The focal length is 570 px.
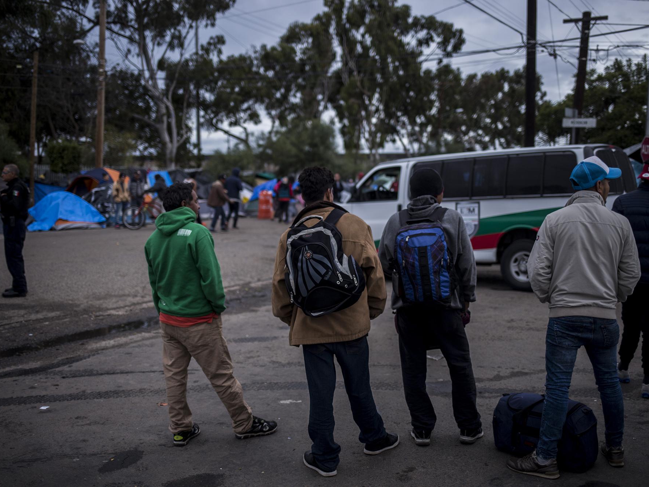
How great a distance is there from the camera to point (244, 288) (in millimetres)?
10169

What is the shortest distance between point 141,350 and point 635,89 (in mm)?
33108

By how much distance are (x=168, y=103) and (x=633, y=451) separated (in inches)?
1512

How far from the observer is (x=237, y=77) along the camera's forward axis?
4109 centimetres

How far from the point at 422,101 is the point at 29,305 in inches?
1494

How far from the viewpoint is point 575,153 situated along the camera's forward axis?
8.34m

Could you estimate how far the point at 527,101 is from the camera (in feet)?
53.8

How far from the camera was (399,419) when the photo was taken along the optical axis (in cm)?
423

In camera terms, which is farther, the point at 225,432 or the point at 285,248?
the point at 225,432

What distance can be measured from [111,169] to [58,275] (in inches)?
436

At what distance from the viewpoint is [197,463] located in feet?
11.9

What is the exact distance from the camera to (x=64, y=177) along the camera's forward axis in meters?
24.0

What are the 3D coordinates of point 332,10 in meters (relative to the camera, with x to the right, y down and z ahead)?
(0.58, -16.69, 41.03)

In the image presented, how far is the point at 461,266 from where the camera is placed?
3.61 metres

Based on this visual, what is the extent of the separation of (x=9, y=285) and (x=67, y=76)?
1111 inches

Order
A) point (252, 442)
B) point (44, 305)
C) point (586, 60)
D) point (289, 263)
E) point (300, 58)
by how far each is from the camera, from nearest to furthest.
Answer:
1. point (289, 263)
2. point (252, 442)
3. point (44, 305)
4. point (586, 60)
5. point (300, 58)

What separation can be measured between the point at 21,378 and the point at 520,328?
543 cm

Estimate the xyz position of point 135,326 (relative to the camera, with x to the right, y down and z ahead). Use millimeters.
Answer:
(-2512, 1097, 7686)

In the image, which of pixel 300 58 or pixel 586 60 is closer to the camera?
pixel 586 60

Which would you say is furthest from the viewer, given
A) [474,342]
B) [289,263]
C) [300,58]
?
[300,58]

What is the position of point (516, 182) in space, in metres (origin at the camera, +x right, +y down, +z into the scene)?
(3.01, -0.95, 8.94)

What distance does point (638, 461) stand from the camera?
3.47 metres
